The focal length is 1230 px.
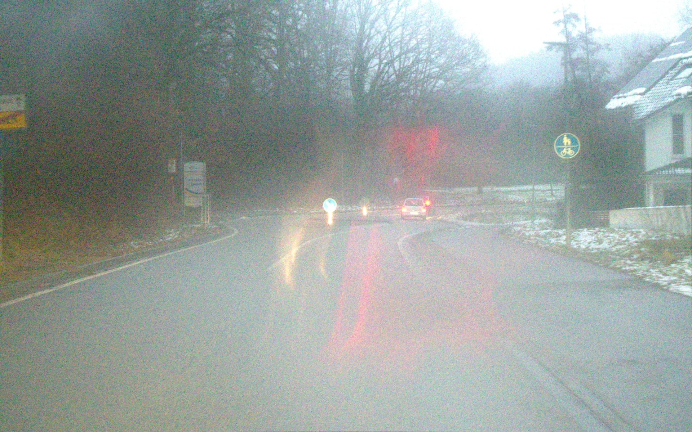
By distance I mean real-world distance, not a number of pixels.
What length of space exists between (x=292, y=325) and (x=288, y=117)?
44783 mm

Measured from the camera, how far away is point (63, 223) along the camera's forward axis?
2841 centimetres

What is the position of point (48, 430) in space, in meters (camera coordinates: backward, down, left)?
(-7.86, 1.38, 1.88)

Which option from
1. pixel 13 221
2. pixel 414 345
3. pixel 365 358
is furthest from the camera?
pixel 13 221

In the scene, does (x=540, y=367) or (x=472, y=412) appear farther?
(x=540, y=367)

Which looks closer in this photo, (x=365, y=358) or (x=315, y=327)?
(x=365, y=358)

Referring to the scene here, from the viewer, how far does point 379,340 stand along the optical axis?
13.2 meters

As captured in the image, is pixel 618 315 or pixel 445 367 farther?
pixel 618 315

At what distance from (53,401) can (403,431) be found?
8.87 feet

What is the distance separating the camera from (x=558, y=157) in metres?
29.2

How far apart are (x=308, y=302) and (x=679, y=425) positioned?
31.8 feet

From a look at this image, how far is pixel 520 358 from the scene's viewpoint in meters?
11.7

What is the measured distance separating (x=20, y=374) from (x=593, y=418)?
15.7 feet

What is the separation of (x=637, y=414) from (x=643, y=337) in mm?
4733

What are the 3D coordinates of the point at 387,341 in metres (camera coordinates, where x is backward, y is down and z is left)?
(-12.93, 1.36, -0.46)

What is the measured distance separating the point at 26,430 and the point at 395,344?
5.34 metres

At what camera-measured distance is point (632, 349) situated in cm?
1206

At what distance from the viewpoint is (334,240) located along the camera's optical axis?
54777 mm

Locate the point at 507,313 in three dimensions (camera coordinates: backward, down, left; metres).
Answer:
(-16.59, 1.36, -2.20)

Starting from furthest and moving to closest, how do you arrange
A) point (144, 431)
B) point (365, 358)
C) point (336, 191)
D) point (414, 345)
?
point (336, 191) > point (414, 345) > point (365, 358) > point (144, 431)

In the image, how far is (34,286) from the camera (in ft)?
61.5

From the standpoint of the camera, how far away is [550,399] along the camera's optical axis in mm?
9269

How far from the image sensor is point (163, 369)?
10.7 m
